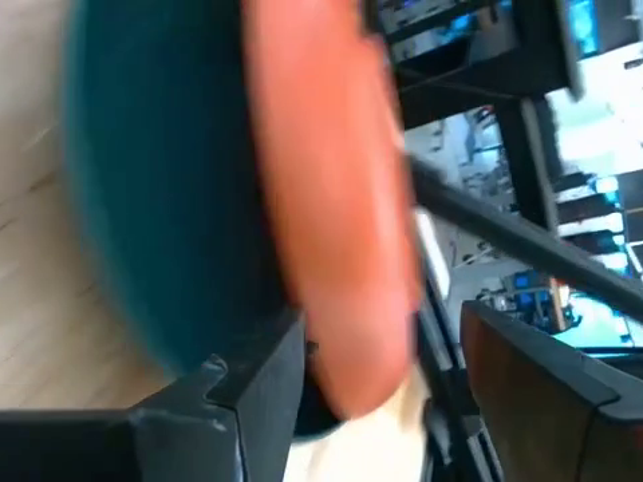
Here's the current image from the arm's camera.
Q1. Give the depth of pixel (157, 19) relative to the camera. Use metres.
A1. It's roughly 0.146 metres from the lens.

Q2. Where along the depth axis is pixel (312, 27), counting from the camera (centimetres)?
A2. Approximately 12.4 centimetres.

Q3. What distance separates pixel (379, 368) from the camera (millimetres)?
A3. Roughly 151 millimetres.

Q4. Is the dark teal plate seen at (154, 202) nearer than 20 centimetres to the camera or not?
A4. Yes

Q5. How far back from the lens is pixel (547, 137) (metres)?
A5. It's roughly 0.781 metres from the lens.

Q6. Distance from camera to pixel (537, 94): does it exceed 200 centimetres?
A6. No

